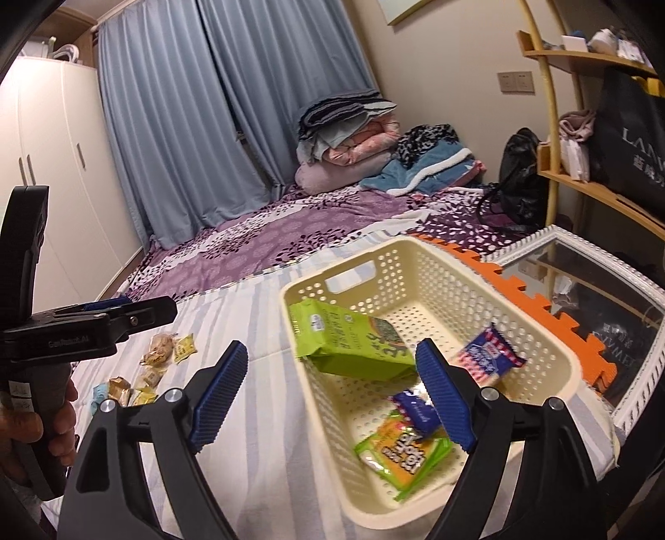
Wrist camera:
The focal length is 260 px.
Along the camera's viewing axis, the surface at x=442, y=101 is 39.6in out.
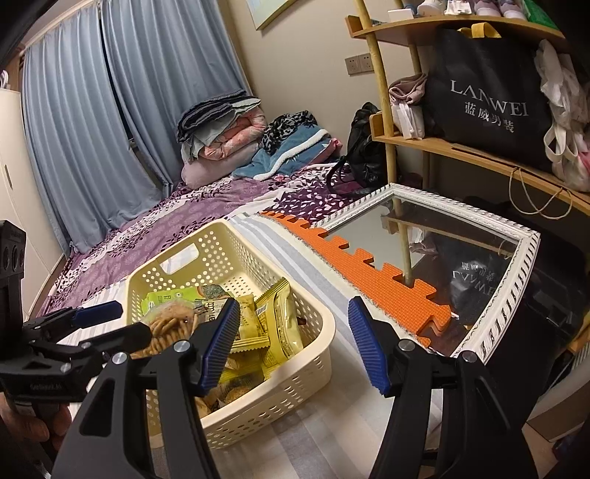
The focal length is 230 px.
Along the camera's viewing axis, the surface at x=244, y=130 is 50.0in out.
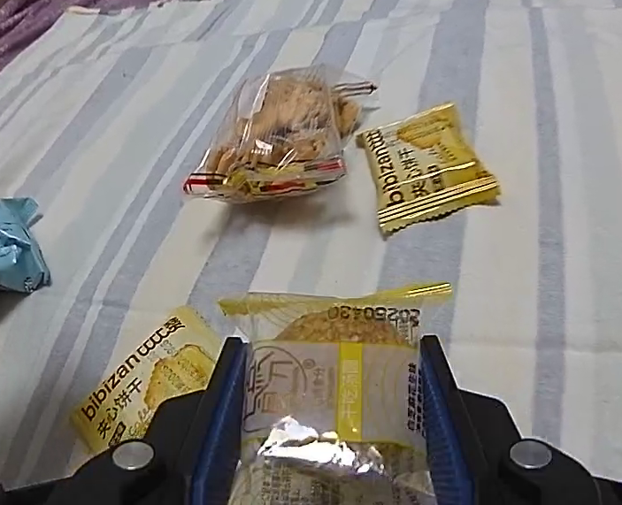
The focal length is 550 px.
Along the camera's viewing axis, the surface at x=257, y=395 is 4.2in out.
